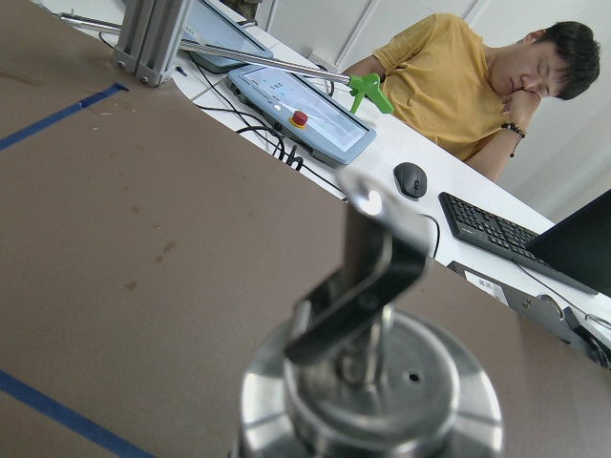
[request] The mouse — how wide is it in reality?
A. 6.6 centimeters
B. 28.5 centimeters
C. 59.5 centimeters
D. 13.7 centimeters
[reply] A
